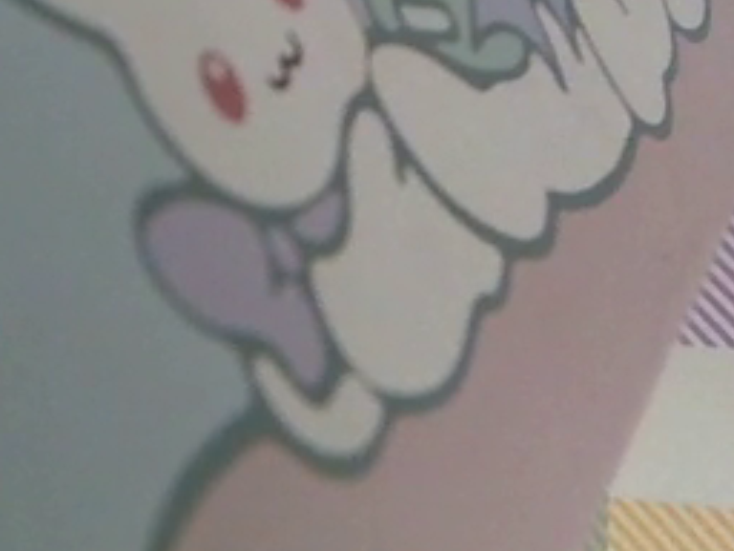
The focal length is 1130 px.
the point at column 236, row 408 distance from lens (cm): 5.6
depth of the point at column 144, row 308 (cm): 5.3
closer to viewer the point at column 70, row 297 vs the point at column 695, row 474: point at column 70, row 297
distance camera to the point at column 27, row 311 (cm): 4.8
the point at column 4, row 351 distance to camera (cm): 4.7
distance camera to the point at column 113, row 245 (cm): 5.2
